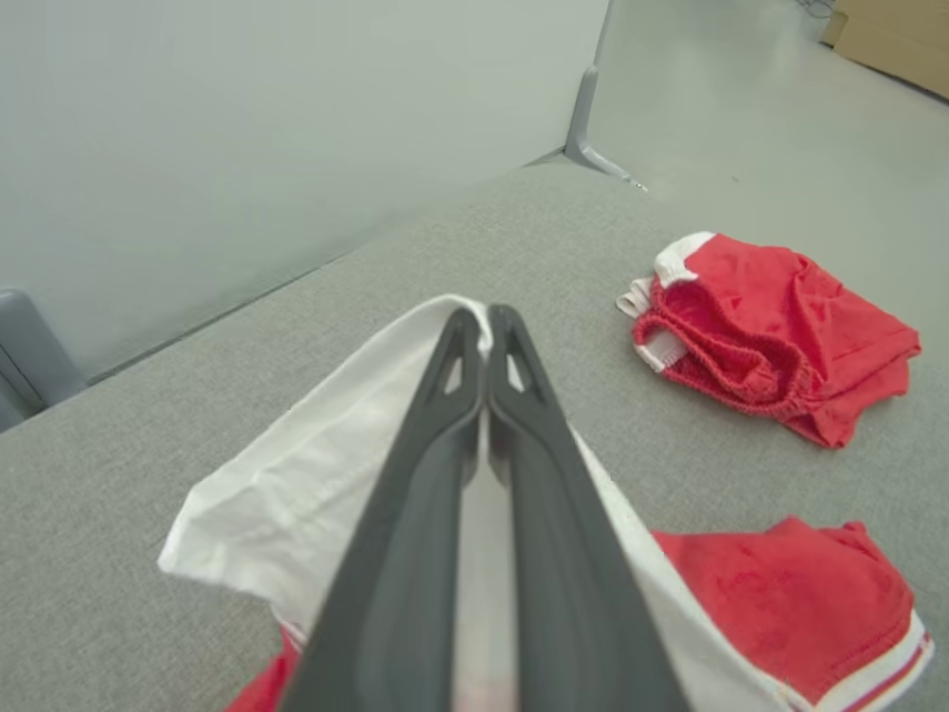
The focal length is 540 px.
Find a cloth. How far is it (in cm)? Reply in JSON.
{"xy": [757, 332], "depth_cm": 32.1}
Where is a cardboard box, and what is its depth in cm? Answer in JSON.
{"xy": [929, 32], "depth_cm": 180.8}
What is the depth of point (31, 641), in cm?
20.8
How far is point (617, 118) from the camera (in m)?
1.568
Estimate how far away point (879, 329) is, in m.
0.353
